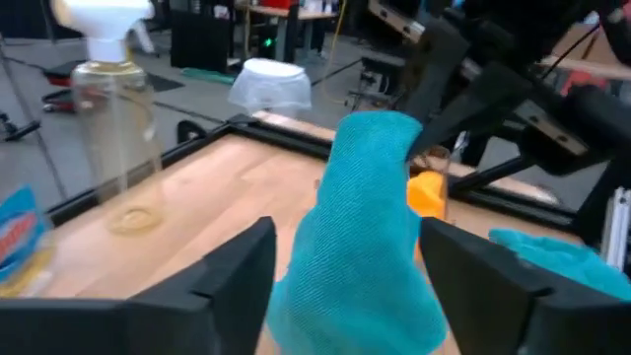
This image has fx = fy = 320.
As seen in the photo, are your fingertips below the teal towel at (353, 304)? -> no
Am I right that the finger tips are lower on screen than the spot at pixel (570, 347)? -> no
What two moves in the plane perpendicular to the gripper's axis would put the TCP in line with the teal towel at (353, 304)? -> 0.9 centimetres right / 6.6 centimetres down
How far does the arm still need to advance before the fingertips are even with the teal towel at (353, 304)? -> 4.3 centimetres
